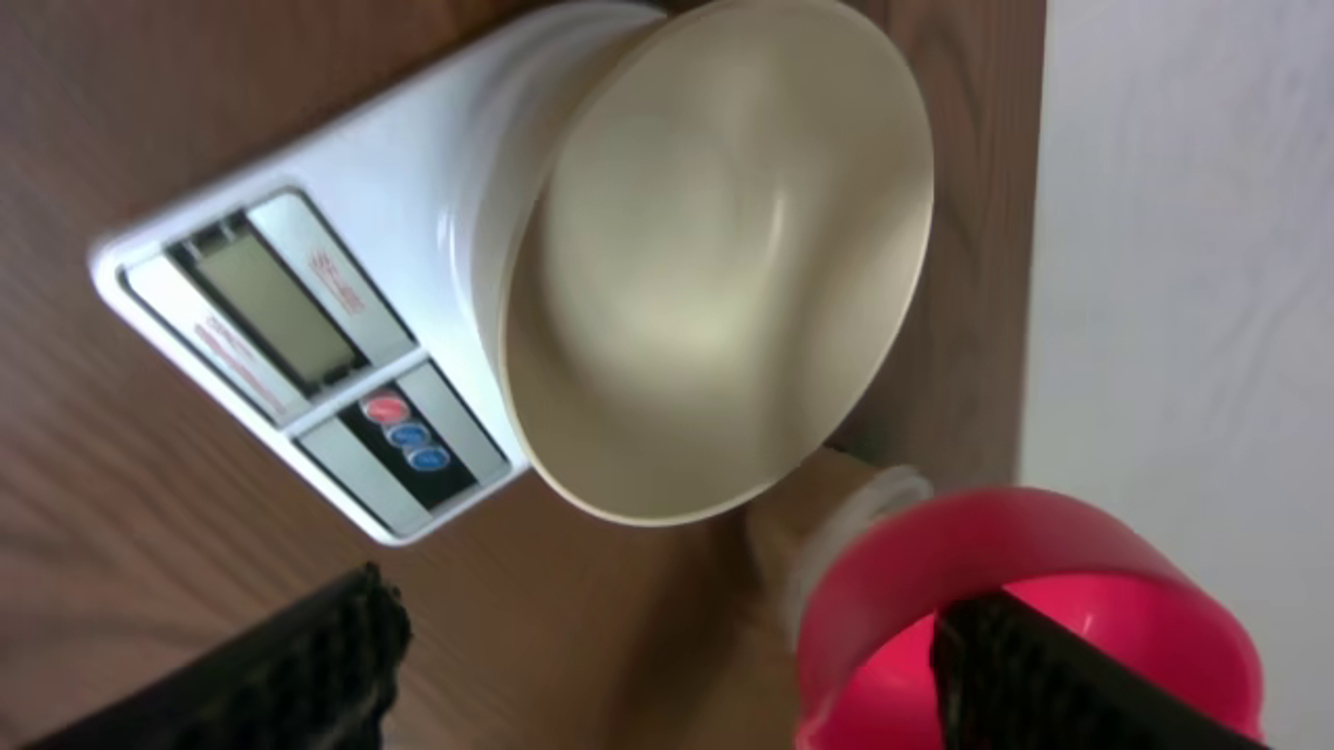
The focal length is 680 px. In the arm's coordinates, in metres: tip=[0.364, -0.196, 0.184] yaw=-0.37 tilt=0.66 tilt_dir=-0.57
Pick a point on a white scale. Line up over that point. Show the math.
White scale: at (294, 282)
Where the gripper would land: (339, 241)
Offset right in the image ≈ -0.015 m
Offset up in the image ≈ -0.010 m
Image right, in the arm's axes = (cos(yaw), sin(yaw)) = (cos(-0.37), sin(-0.37)) = (0.932, -0.362)
Image up, in the arm's axes = (-sin(yaw), cos(yaw)) = (0.362, 0.932)
Move = offset right × image right + offset up × image up = -0.015 × (0.932, -0.362) + (-0.010) × (0.362, 0.932) = (-0.018, -0.004) m
Target = tip + move = (0.364, -0.196) + (-0.018, -0.004) = (0.346, -0.200) m
Length of the move = √((-0.018)² + (-0.004)²) = 0.018 m
Lined up already (within 0.02 m)? 0.018 < 0.02, so yes
